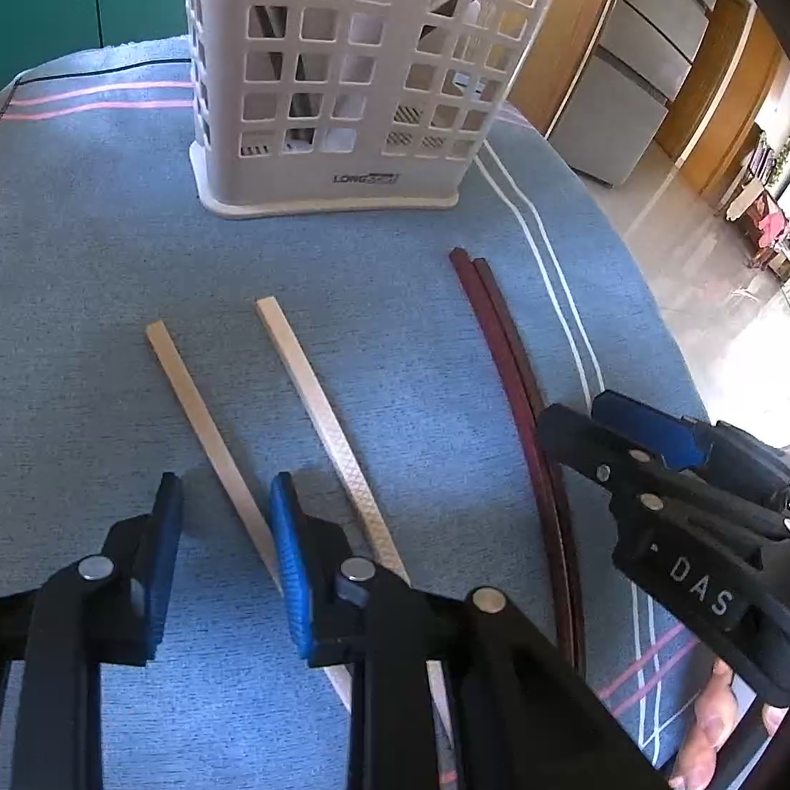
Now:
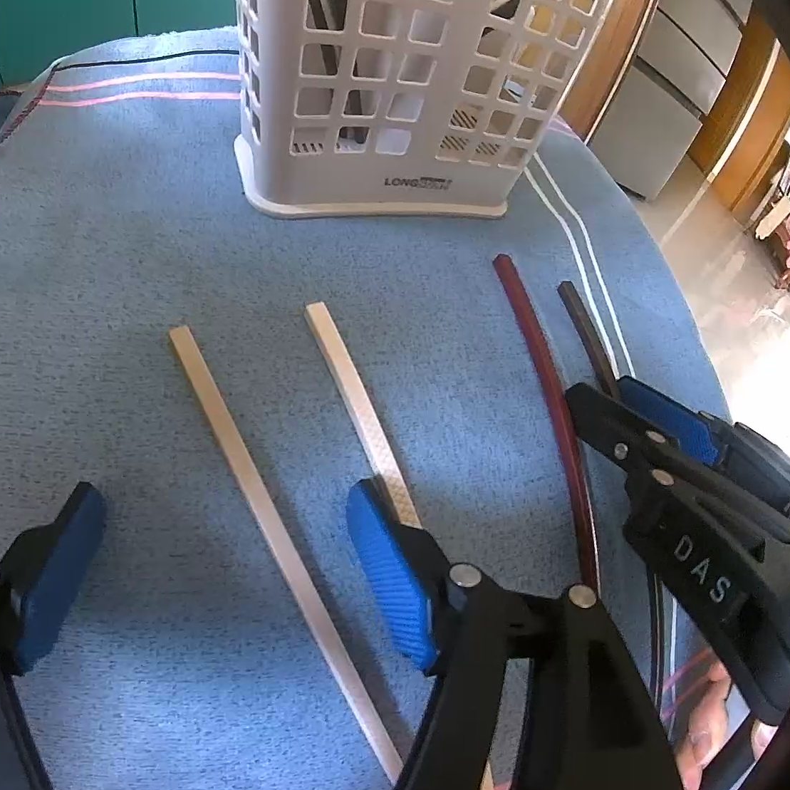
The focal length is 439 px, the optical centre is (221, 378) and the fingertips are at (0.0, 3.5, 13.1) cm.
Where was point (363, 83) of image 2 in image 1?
[306, 86]
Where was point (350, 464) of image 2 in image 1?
[304, 448]
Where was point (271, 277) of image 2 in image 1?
[223, 274]
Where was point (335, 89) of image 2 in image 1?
[279, 93]
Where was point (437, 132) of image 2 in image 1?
[382, 129]
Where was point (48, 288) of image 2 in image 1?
[12, 293]
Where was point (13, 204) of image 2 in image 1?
out of view
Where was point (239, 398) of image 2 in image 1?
[196, 390]
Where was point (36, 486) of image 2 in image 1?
[3, 480]
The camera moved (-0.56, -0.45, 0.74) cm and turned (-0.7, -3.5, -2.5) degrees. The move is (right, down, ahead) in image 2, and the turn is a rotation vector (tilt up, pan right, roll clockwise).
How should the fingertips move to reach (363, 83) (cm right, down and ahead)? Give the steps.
In image 1: (306, 86)
Lens distortion: too large to triangulate
Depth ≈ 11.6 cm
Right of the camera ≈ 4.7 cm
Down from the camera ≈ -9.8 cm
From the fingertips = (right, down, depth) - fingertips = (4.7, -9.8, 11.6) - (0.0, 3.5, 13.1) = (4.7, -13.3, -1.5) cm
Between the fingers? no
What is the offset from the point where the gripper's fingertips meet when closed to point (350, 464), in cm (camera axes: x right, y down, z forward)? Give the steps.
In image 1: (304, 448)
Lens distortion: too large to triangulate
Depth ≈ 12.4 cm
Right of the camera ≈ 3.8 cm
Down from the camera ≈ 2.5 cm
From the fingertips = (right, down, depth) - fingertips = (3.8, 2.5, 12.4) - (0.0, 3.5, 13.1) = (3.8, -1.0, -0.7) cm
Between the fingers? maybe
